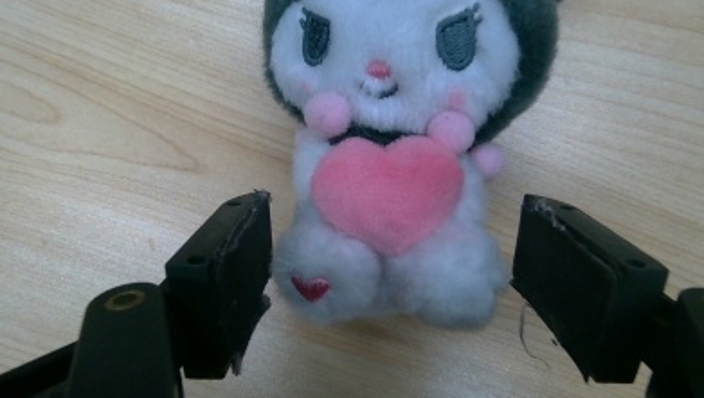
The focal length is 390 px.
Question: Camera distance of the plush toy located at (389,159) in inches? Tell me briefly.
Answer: Roughly 3.2 inches.

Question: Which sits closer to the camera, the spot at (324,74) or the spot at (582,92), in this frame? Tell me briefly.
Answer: The closer one is the spot at (324,74).

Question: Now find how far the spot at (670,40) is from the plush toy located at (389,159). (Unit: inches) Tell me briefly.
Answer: Looks like 4.7 inches.

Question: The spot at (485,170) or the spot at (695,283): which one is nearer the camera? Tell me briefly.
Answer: The spot at (485,170), it seems.

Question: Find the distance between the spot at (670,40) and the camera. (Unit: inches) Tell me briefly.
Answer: 5.1 inches.

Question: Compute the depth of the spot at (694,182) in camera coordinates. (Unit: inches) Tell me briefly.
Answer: Depth: 5.1 inches.

